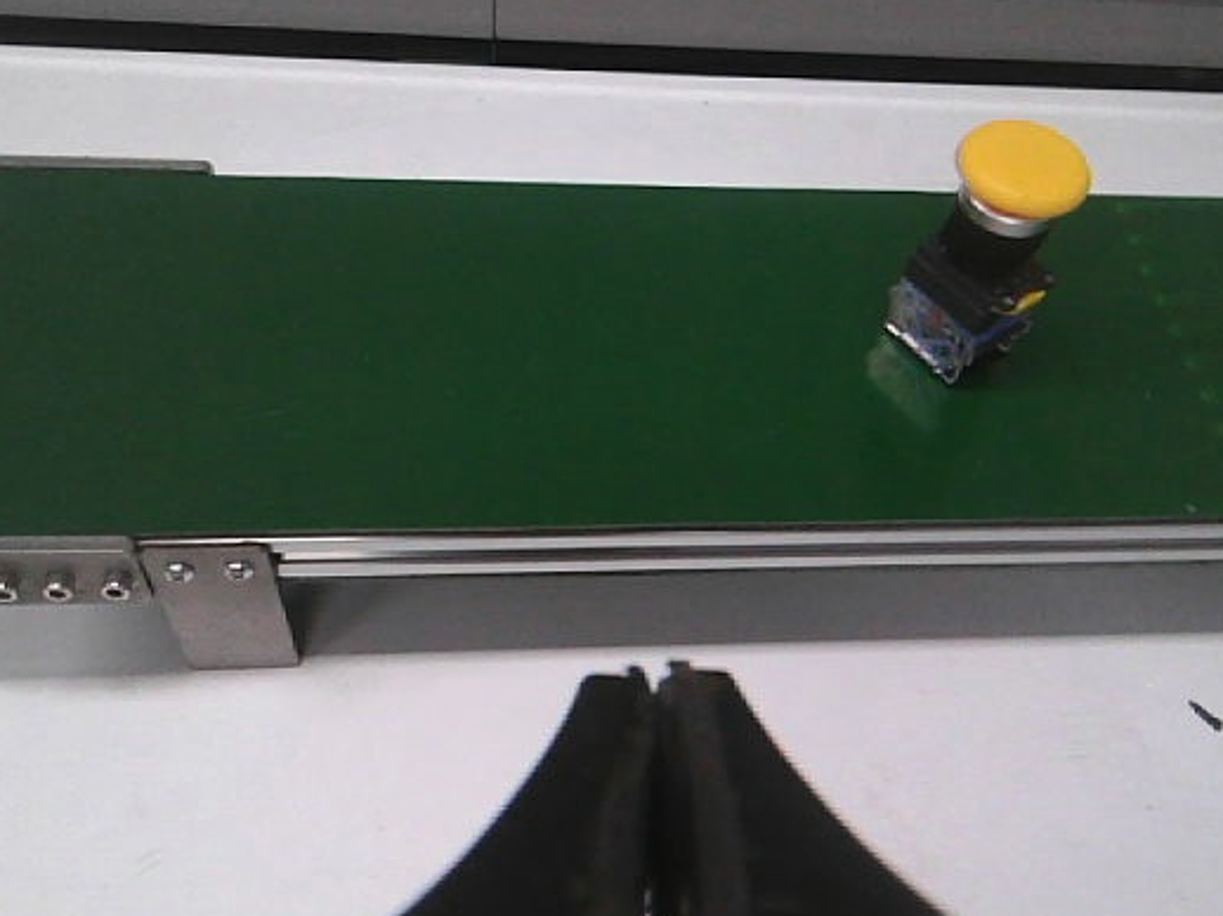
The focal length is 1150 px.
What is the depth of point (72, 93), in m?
0.515
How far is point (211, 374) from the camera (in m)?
0.346
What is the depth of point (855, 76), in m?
0.585
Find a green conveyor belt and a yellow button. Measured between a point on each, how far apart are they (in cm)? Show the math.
Green conveyor belt: pixel (157, 352), depth: about 34.9 cm
Yellow button: pixel (1021, 168), depth: about 32.0 cm
Gap in the image plane: about 25.4 cm
Depth gap = 34.9 - 32.0 = 2.9 cm
Distance = sqrt(gap in the image plane^2 + depth gap^2) = sqrt(25.4^2 + 2.9^2) = 25.6 cm
